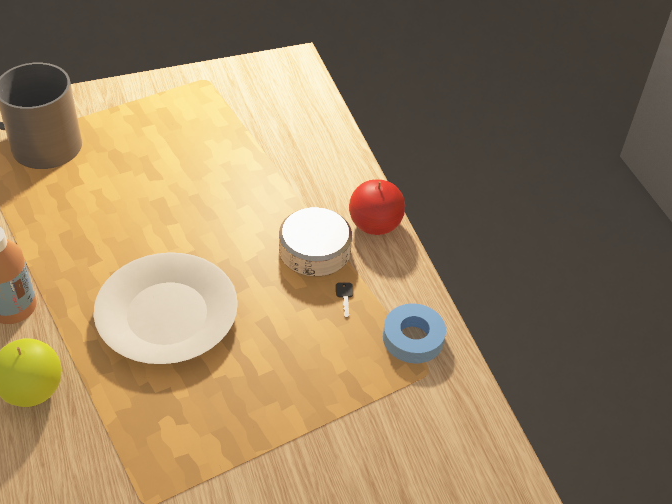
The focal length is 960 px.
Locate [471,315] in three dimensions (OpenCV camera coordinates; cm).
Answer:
(28.6, 13.4, 203.6)

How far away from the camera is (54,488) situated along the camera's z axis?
0.918m

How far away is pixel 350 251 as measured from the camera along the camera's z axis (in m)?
1.122

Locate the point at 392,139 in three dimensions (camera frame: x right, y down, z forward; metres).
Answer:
(0.141, -0.281, 2.401)

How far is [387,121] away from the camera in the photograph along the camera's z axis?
96.30 inches

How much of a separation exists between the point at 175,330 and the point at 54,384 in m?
0.145

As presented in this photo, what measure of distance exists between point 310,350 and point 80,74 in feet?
5.622

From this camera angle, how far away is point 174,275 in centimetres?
109.1

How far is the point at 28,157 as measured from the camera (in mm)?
1196

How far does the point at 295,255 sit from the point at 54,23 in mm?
1855

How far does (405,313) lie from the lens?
1055mm

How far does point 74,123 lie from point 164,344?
1.124 ft

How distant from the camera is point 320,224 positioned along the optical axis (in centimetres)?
111.7

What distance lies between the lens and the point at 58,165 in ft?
3.977

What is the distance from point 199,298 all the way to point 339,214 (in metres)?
0.194

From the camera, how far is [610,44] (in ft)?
8.890

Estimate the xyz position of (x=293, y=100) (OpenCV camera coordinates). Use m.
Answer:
(-0.058, -0.208, 1.322)

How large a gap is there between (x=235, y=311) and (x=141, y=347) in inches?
4.24
